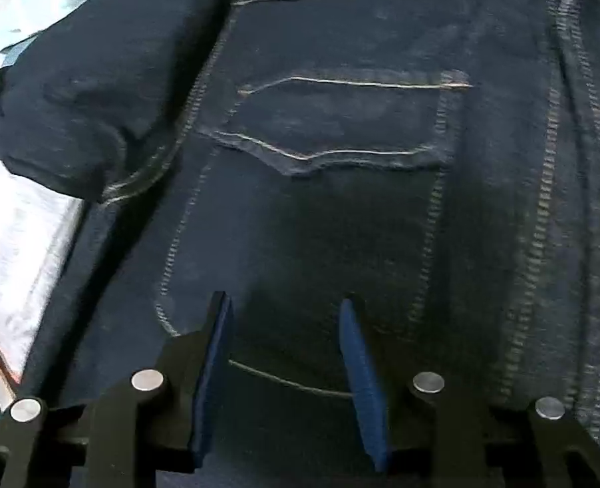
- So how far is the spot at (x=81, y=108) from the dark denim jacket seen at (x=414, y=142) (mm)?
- around 169 mm
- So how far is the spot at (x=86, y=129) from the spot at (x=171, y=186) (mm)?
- around 56 mm
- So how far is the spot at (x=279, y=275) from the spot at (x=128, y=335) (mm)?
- around 75 mm
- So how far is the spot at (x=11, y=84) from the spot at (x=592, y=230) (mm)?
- around 338 mm
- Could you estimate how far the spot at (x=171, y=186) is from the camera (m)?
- around 0.199 m
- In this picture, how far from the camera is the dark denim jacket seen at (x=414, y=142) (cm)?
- around 15.6 cm
